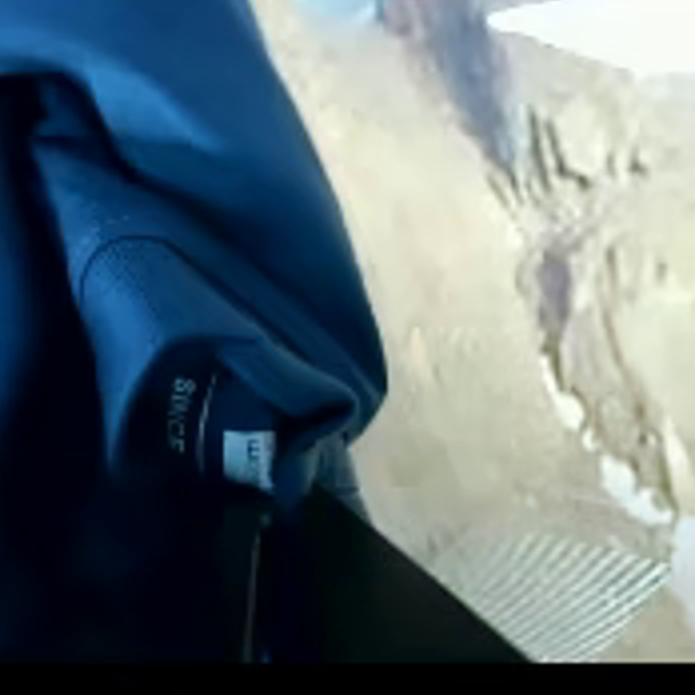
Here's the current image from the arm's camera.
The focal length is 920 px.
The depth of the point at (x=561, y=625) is 22.5 cm.
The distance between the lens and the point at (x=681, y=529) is 18.8 cm.
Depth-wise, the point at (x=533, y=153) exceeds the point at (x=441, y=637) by 6.8 cm.
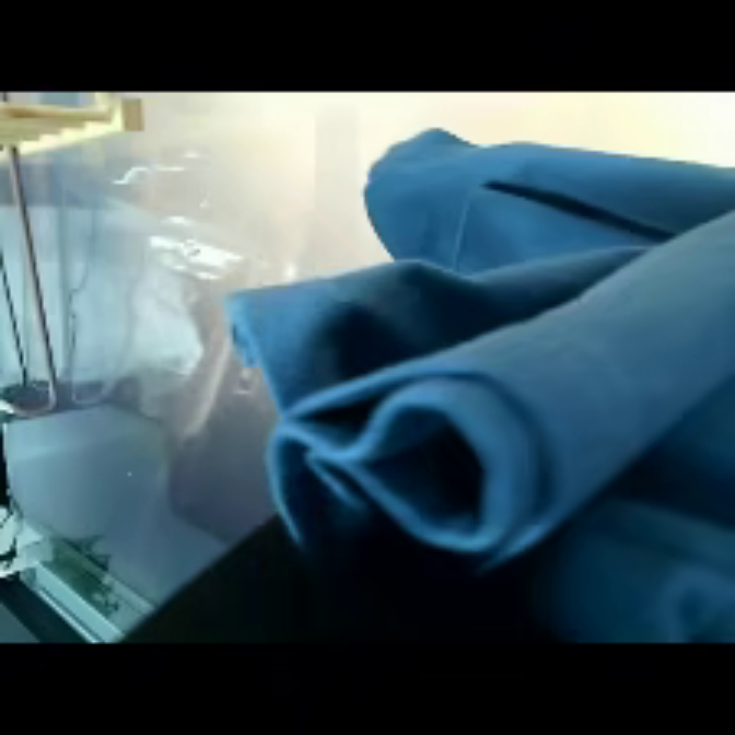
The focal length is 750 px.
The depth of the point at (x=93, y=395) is 56.6 cm.
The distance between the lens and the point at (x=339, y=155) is 33.0 cm.
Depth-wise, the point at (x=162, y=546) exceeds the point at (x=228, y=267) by 12.6 cm.
